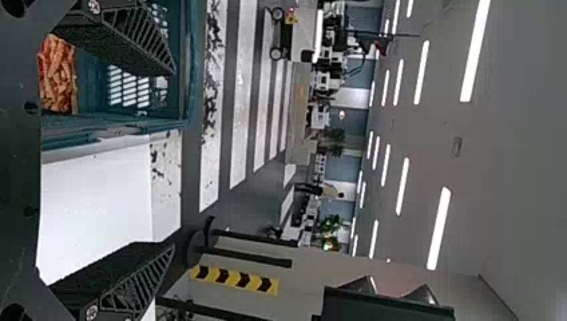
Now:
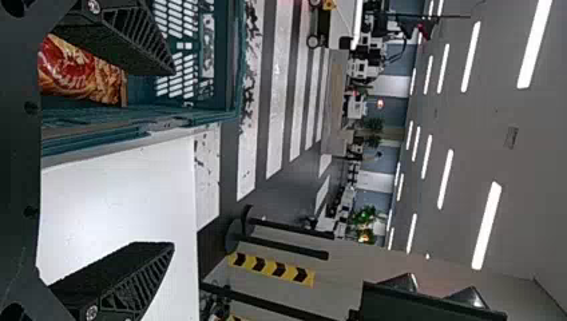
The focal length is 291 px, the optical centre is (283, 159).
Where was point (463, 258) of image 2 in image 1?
[419, 260]
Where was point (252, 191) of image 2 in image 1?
[215, 202]
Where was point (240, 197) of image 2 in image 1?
[202, 208]
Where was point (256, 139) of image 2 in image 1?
[219, 149]
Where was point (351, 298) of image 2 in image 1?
[313, 305]
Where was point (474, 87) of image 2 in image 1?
[425, 100]
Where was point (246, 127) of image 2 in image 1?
[209, 137]
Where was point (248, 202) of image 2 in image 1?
[210, 213]
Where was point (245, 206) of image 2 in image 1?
[208, 217]
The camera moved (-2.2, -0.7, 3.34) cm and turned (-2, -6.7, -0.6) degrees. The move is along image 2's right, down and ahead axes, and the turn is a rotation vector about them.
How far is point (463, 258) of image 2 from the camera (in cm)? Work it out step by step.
In image 1: (419, 260)
Lens distortion: small
Corrected for the turn = (419, 260) rotated by (2, 6.7, 0.6) degrees = (460, 257)
Parallax in x = 460 - 463 = -3 px, too small to triangulate
Depth: about 432.5 cm
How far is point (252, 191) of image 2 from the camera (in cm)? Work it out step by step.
In image 1: (215, 202)
Lens distortion: small
Corrected for the turn = (215, 202) rotated by (2, 6.7, 0.6) degrees = (250, 190)
Parallax in x = 250 - 252 = -2 px, too small to triangulate
Depth: about 301.6 cm
